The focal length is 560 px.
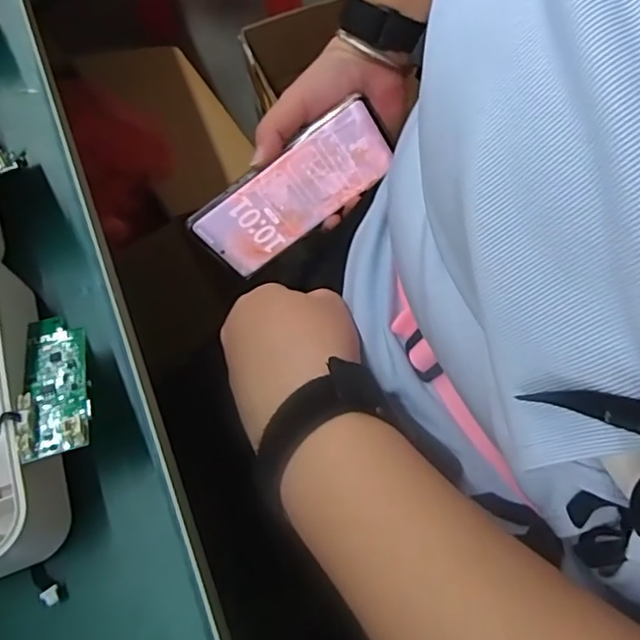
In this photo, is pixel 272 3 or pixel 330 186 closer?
pixel 330 186

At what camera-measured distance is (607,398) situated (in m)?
0.152

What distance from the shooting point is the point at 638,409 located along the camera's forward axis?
0.146 metres

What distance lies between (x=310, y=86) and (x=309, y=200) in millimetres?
83

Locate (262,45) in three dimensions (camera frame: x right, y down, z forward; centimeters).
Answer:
(-8.7, -41.6, 82.7)

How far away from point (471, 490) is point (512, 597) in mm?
84

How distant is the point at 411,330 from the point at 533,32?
16.0cm

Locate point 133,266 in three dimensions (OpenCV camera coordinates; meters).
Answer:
(-0.251, -0.073, 0.753)

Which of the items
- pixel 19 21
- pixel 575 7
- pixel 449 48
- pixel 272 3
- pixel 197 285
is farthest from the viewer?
pixel 272 3

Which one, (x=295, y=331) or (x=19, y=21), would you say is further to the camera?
(x=19, y=21)

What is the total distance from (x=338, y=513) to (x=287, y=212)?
10.35 inches

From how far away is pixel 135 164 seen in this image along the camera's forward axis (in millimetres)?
703

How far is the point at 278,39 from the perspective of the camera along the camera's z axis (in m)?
0.830

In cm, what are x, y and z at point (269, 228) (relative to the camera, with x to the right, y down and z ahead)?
(-3.9, -7.2, 43.4)

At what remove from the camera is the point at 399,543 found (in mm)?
209

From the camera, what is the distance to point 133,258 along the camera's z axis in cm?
75.7

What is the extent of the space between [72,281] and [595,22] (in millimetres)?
248

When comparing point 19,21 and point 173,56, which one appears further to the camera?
point 173,56

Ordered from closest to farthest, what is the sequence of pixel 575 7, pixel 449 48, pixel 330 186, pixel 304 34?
pixel 575 7, pixel 449 48, pixel 330 186, pixel 304 34

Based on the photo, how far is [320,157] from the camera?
16.04 inches

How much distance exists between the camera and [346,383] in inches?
9.56

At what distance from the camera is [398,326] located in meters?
0.298

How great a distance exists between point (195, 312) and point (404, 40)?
459mm
